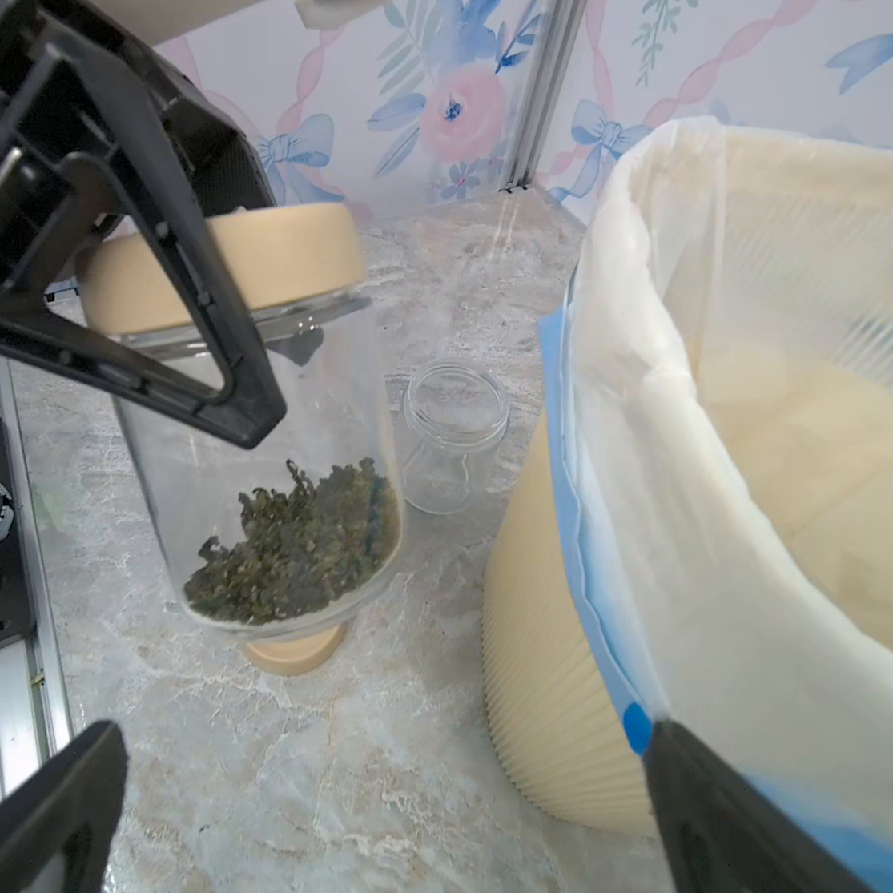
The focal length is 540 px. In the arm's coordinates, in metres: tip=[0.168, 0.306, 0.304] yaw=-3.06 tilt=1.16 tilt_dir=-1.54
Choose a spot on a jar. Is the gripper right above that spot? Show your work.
Jar: pixel (279, 520)
Spot straight below the gripper: (339, 870)
Gap right in the image ≈ -0.032 m
Gap up in the image ≈ 0.066 m
Image right, in the arm's axes = (cos(yaw), sin(yaw)) = (cos(-3.06), sin(-3.06)) = (-0.997, -0.082)
Image up, in the arm's axes = (-sin(yaw), cos(yaw)) = (0.082, -0.997)
Move = gap right · image right + gap up · image up = -0.032 · (-0.997, -0.082) + 0.066 · (0.082, -0.997) = (0.037, -0.063) m
Target = tip + move = (0.168, 0.306) + (0.037, -0.063) = (0.205, 0.243) m
Length of the move = √(0.037² + (-0.063)²) = 0.073 m
Lined up (within 0.02 m)? 0.073 ≥ 0.02, so no
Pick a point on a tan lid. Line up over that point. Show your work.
Tan lid: pixel (291, 250)
Spot straight below the gripper: (339, 870)
Gap right in the image ≈ -0.031 m
Gap up in the image ≈ 0.103 m
Image right, in the arm's axes = (cos(yaw), sin(yaw)) = (cos(-3.06), sin(-3.06)) = (-0.997, -0.082)
Image up, in the arm's axes = (-sin(yaw), cos(yaw)) = (0.082, -0.997)
Move = gap right · image right + gap up · image up = -0.031 · (-0.997, -0.082) + 0.103 · (0.082, -0.997) = (0.039, -0.100) m
Target = tip + move = (0.168, 0.306) + (0.039, -0.100) = (0.207, 0.206) m
Length of the move = √(0.039² + (-0.100)²) = 0.107 m
Lined up to begin with (within 0.02 m)? 0.107 ≥ 0.02, so no
